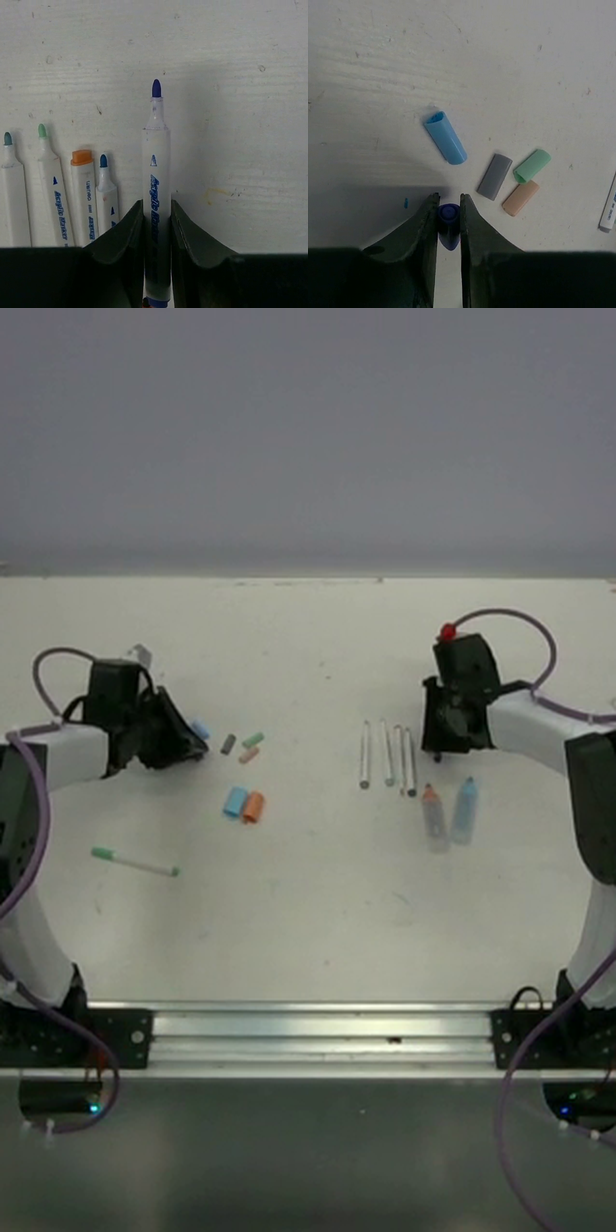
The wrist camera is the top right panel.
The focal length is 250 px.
How far in the gripper's pointing direction does the light blue cap seen at <445, 136> lie beyond the fingertips?
17 millimeters
Measure the gap from the fingertips to the dark blue cap seen at <448, 230>.
27 millimeters
